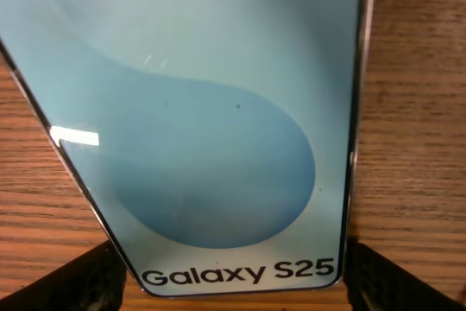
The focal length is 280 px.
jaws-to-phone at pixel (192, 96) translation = Left by 0.9 centimeters, up by 5.8 centimeters, back by 1.4 centimeters.
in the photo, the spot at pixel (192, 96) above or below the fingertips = Above.
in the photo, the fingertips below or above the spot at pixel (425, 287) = Above.
